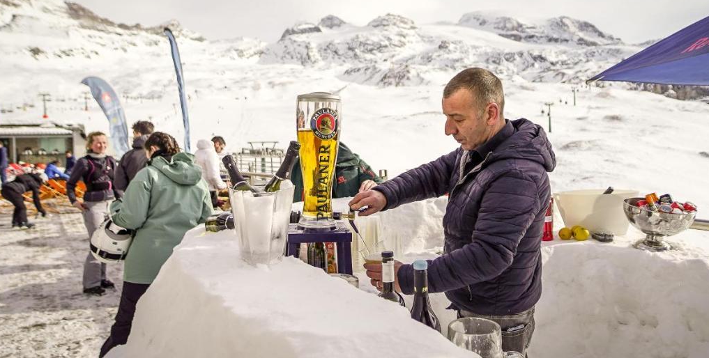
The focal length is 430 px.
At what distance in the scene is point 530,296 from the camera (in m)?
1.73

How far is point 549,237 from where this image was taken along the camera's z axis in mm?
2898

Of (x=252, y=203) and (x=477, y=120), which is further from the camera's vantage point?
(x=477, y=120)

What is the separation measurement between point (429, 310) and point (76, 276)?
224 inches

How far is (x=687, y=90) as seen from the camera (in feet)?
227

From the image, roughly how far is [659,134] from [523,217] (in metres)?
41.3

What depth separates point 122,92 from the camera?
71784mm

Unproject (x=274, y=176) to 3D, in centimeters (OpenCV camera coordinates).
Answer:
(-29, -1, 162)

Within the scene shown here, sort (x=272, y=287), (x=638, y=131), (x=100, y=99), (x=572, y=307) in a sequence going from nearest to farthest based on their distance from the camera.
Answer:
(x=272, y=287) < (x=572, y=307) < (x=100, y=99) < (x=638, y=131)

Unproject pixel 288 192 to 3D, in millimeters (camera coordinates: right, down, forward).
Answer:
(-198, 42, 1341)

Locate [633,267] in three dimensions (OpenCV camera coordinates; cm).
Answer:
(162, 51, 244)

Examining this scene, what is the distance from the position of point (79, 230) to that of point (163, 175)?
6.46 metres

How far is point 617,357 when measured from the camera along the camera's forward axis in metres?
2.45

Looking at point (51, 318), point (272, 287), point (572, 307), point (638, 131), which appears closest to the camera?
point (272, 287)

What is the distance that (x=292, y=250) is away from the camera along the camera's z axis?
1.60 metres

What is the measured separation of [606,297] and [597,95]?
5764 cm

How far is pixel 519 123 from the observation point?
1721mm

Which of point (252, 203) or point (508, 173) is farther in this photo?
point (508, 173)

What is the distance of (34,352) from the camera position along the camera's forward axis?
3.62 metres

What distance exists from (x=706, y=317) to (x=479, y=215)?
63.3 inches

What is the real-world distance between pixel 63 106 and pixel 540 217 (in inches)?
2536

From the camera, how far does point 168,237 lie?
2948 millimetres

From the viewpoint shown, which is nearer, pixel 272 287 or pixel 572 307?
pixel 272 287
